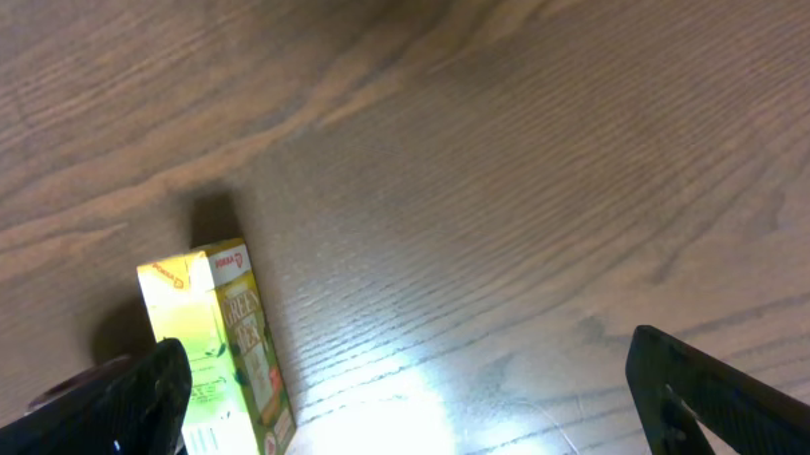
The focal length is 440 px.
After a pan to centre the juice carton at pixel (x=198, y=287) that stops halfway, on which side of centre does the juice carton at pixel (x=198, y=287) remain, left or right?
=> Left.
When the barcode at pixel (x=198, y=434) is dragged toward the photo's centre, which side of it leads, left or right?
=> Right.
